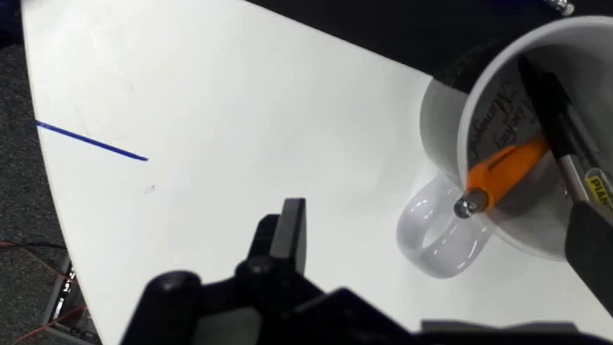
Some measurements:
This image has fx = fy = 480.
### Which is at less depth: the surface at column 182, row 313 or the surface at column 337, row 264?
The surface at column 182, row 313.

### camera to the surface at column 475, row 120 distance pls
24.5 cm.

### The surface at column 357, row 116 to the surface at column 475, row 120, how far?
6.4 cm.

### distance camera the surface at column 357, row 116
26.6 cm.

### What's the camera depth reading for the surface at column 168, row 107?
27.4 cm.

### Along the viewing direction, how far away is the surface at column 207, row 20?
26.3 cm.

